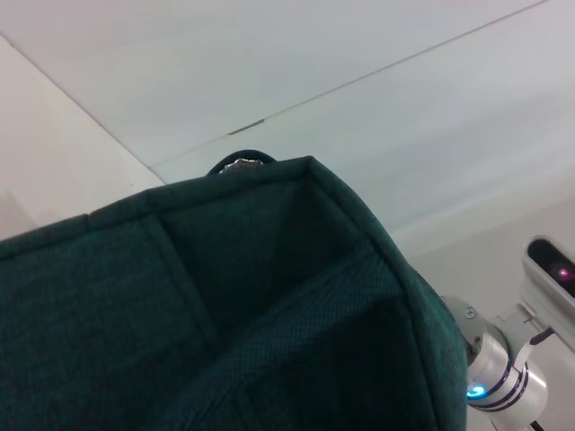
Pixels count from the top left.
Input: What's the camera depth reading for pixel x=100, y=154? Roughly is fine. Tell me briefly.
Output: Somewhere near 51 cm.
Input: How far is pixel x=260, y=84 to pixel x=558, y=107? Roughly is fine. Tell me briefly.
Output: Somewhere around 52 cm.
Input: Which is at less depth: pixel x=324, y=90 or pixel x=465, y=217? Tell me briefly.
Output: Closer: pixel x=324, y=90
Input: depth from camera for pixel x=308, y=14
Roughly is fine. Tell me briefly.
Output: Roughly 48 cm.
